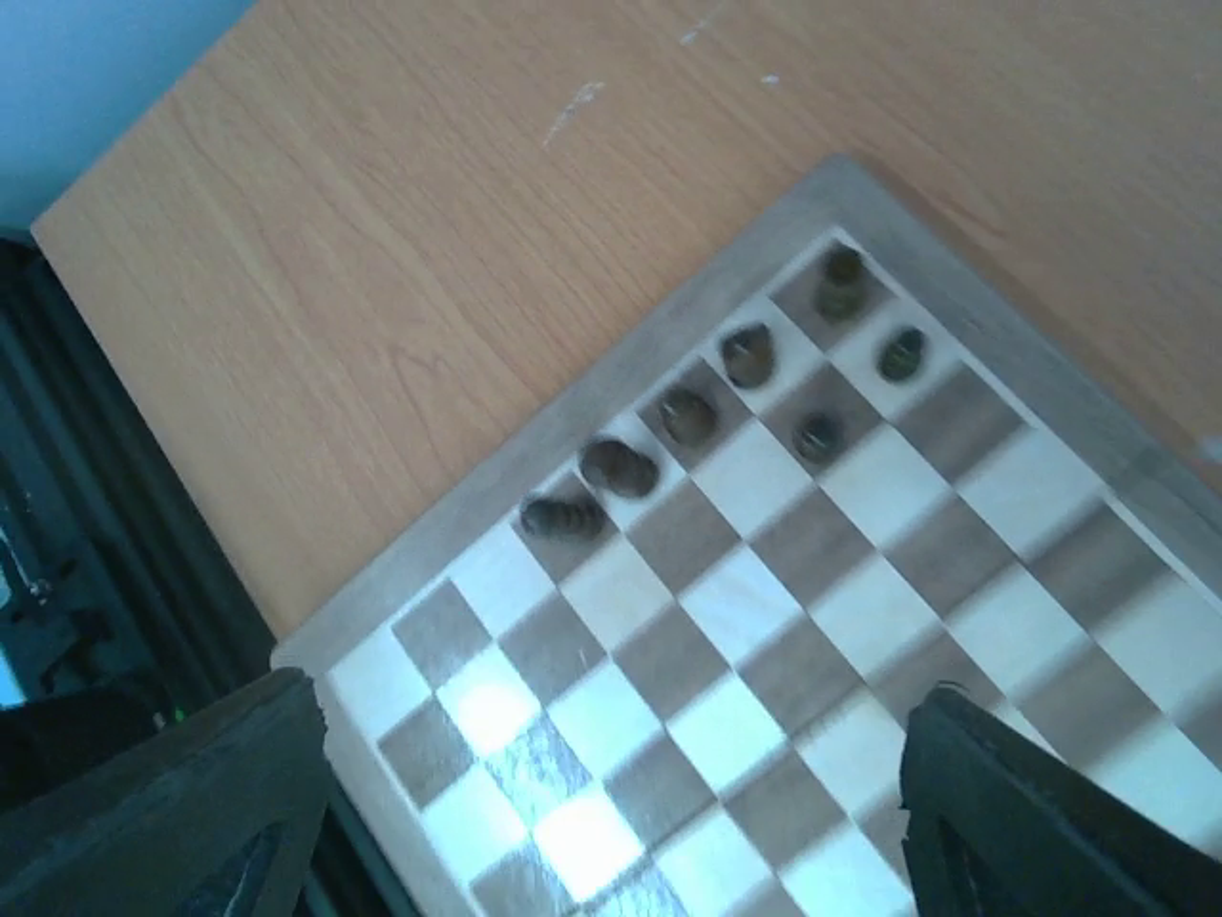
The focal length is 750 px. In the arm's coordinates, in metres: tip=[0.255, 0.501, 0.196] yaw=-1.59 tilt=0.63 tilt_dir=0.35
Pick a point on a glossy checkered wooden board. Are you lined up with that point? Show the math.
Glossy checkered wooden board: pixel (642, 721)
Going straight down, the gripper lands at: (746, 621)
Gap right in the image ≈ -0.035 m
Gap up in the image ≈ -0.035 m
Image right, in the arm's axes = (cos(yaw), sin(yaw)) = (cos(-1.59), sin(-1.59)) = (-0.019, -1.000)
Image up, in the arm's axes = (-sin(yaw), cos(yaw)) = (1.000, -0.019)
Move = gap right × image right + gap up × image up = -0.035 × (-0.019, -1.000) + (-0.035) × (1.000, -0.019) = (-0.034, 0.036) m
Target = tip + move = (0.255, 0.501) + (-0.034, 0.036) = (0.221, 0.537) m
Distance to move = √((-0.034)² + 0.036²) = 0.050 m
Lined up (within 0.02 m)? 0.050 ≥ 0.02, so no
